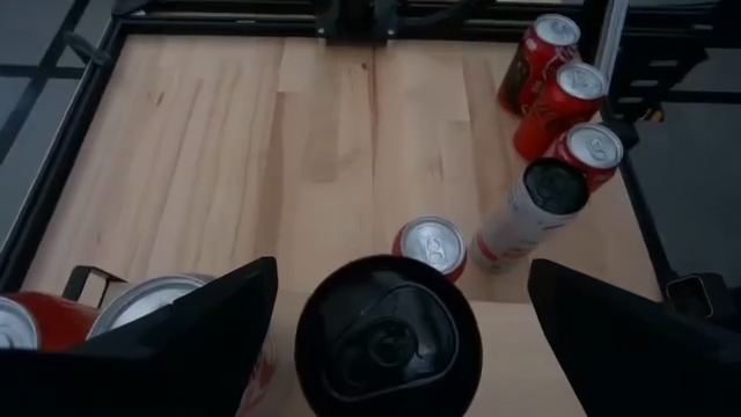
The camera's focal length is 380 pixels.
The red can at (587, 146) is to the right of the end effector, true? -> Yes.
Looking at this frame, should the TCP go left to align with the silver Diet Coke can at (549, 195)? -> No.
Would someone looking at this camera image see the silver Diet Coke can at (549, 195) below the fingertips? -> No.
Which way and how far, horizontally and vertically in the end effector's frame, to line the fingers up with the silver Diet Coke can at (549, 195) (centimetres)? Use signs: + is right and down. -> (13, 4)
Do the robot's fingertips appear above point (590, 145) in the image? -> No.
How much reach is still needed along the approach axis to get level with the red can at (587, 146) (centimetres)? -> 27
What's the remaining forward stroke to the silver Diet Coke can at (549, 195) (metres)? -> 0.20
